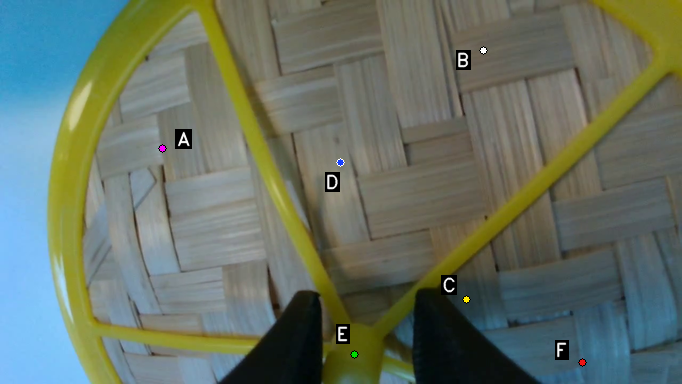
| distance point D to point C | 1.9 inches |
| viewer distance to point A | 5.5 inches |
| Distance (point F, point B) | 3.2 inches |
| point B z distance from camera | 4.5 inches |
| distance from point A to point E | 3.1 inches |
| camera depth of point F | 4.9 inches |
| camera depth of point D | 4.9 inches |
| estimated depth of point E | 4.5 inches |
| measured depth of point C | 4.8 inches |
